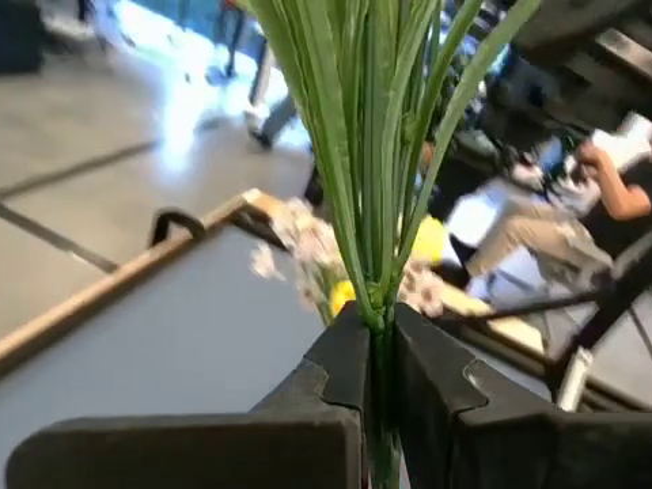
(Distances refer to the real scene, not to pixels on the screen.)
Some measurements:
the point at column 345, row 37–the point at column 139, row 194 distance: 2.47 metres.
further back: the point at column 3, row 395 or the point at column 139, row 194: The point at column 139, row 194.
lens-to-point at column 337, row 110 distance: 0.09 metres.
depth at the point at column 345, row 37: 0.08 metres.
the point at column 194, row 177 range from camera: 2.68 metres.
